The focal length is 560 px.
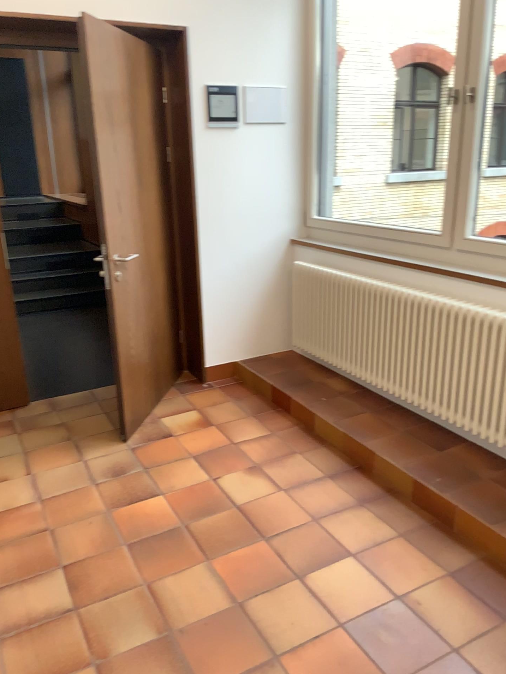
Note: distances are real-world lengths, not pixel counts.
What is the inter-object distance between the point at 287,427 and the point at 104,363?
154cm

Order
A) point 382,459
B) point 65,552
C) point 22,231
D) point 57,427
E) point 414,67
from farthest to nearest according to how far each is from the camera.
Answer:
point 414,67
point 22,231
point 57,427
point 382,459
point 65,552

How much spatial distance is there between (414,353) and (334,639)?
1.49 metres

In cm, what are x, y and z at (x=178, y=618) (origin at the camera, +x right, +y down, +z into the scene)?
(-25, 95, 191)

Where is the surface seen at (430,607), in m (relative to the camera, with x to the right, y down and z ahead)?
(0.61, 0.92, 1.92)

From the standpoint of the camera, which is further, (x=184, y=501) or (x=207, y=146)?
(x=207, y=146)

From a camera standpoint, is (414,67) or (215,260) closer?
(215,260)

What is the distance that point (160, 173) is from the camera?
12.0 feet

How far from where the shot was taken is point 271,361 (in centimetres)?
394

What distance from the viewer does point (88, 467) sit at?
2835 mm

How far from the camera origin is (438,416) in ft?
9.25

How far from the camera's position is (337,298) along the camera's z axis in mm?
3373

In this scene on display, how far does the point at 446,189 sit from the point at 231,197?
1.40 m

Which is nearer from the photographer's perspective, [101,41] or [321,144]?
[101,41]

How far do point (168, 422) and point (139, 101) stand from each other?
183 cm

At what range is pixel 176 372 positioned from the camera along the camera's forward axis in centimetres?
393

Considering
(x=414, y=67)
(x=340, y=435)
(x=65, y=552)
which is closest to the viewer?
(x=65, y=552)

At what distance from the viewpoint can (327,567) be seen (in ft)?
6.96

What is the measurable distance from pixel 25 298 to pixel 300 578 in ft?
8.42

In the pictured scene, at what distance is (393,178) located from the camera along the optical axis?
433 cm

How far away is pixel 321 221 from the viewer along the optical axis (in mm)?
3738

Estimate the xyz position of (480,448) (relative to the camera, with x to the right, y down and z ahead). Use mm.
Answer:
(1081, 530, 2669)

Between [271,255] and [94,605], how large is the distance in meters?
2.54
